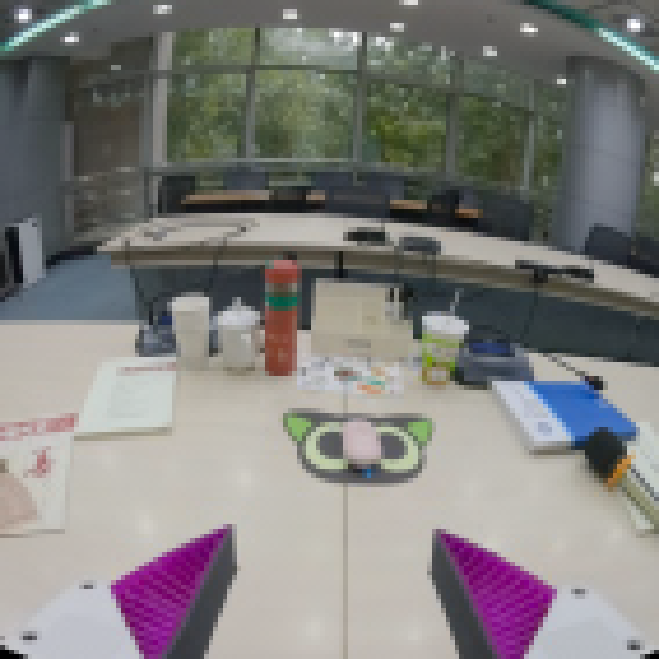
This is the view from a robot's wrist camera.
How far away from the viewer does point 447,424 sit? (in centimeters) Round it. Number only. 68
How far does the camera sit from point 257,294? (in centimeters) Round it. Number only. 304
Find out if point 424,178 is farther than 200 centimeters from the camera Yes.
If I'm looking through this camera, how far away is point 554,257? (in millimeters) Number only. 2280
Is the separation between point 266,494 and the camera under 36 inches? Yes.
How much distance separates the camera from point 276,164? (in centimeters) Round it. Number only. 480
